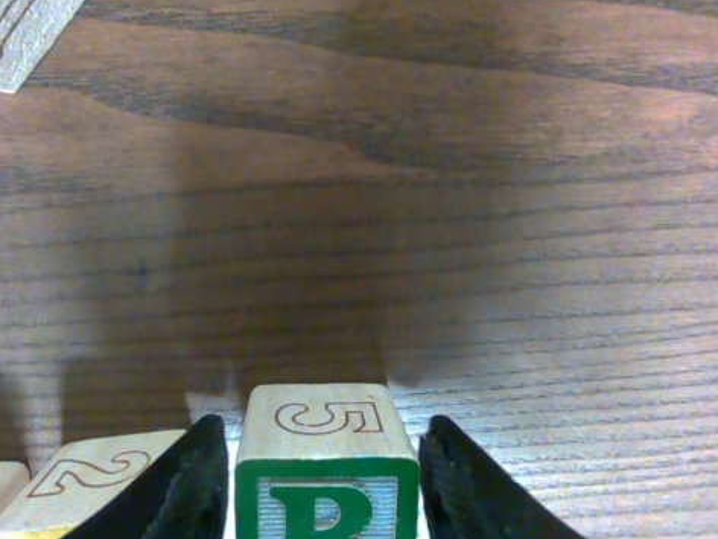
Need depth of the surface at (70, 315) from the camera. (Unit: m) 0.099 m
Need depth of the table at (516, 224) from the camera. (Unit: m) 0.107 m
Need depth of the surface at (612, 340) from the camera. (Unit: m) 0.114 m
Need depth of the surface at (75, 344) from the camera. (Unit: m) 0.100 m
